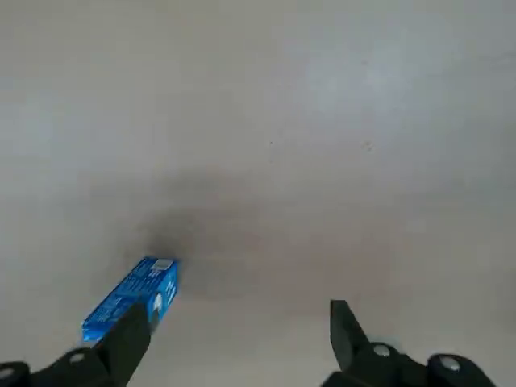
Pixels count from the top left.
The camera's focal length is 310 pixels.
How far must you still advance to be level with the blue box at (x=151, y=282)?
approximately 25.3 cm

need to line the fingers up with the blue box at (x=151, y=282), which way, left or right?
left

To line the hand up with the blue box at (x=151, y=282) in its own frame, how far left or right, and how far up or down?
13.8 cm to the left, then 9.3 cm down

